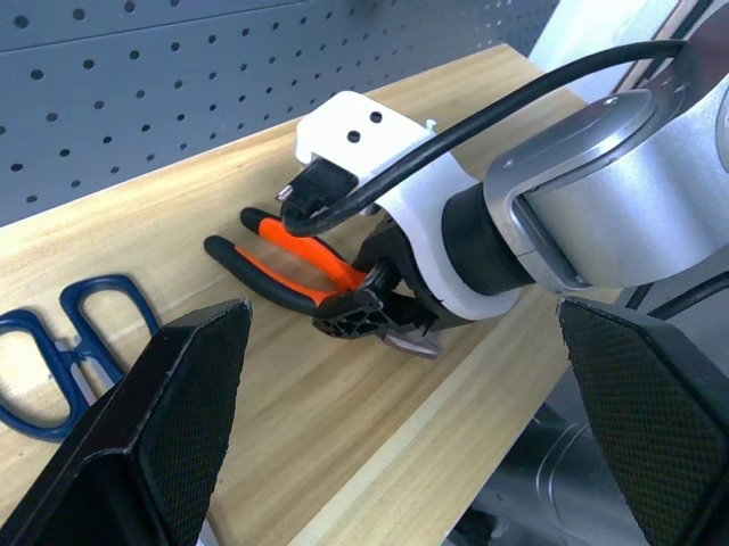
the pliers at (319, 258) vs pixel (417, 213) nearer	pixel (417, 213)
pixel (466, 27) vs pixel (295, 325) nearer	pixel (295, 325)
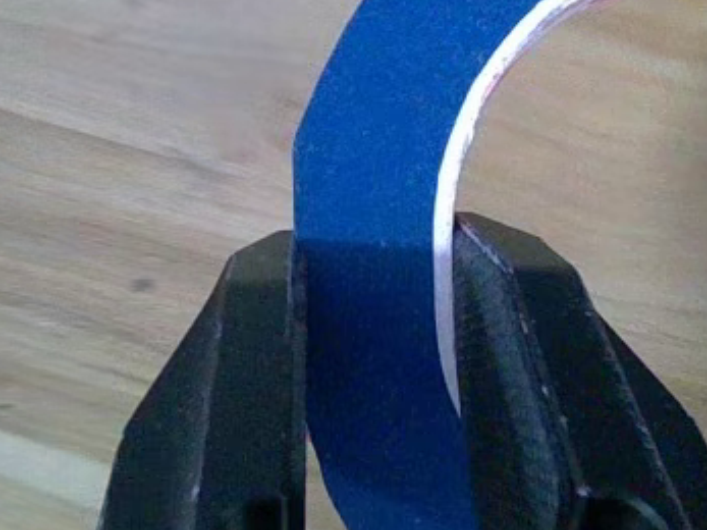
pixel (587, 435) vs pixel (563, 172) nearer	pixel (587, 435)
pixel (221, 449) vs pixel (104, 107) nearer	pixel (221, 449)
